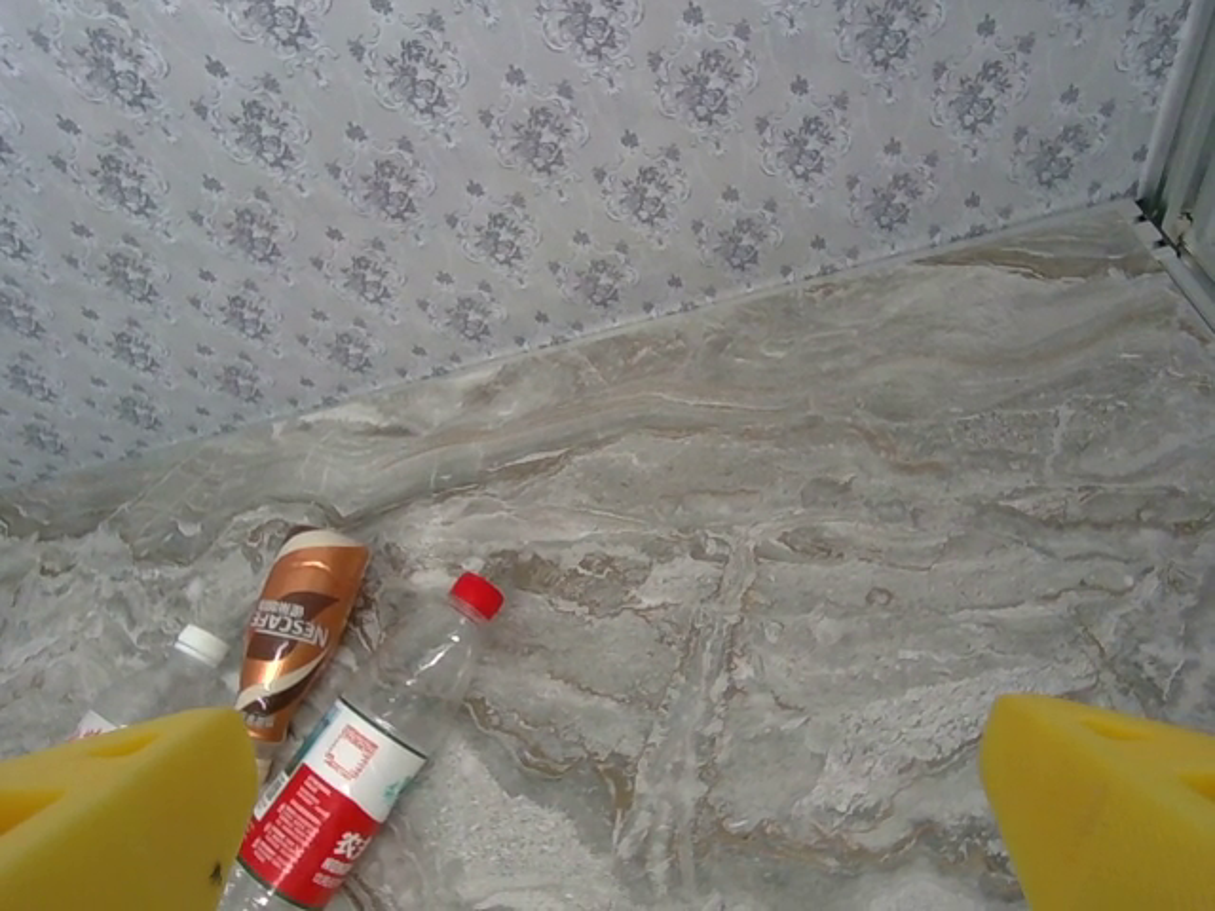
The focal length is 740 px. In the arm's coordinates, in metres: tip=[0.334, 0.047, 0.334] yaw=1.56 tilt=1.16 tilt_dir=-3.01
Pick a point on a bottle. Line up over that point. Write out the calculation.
Bottle: pixel (317, 815)
Spot straight below the gripper: below the image
Offset right in the image ≈ -0.246 m
Offset up in the image ≈ 0.070 m
Image right, in the arm's axes = (cos(yaw), sin(yaw)) = (cos(1.56), sin(1.56)) = (0.011, 1.000)
Image up, in the arm's axes = (-sin(yaw), cos(yaw)) = (-1.000, 0.011)
Move = offset right · image right + offset up · image up = -0.246 · (0.011, 1.000) + 0.070 · (-1.000, 0.011) = (-0.073, -0.245) m
Goal = tip + move = (0.334, 0.047) + (-0.073, -0.245) = (0.261, -0.198) m
Distance to move = √((-0.073)² + (-0.245)²) = 0.256 m
Lined up before the move (within 0.02 m)? 0.256 ≥ 0.02, so no
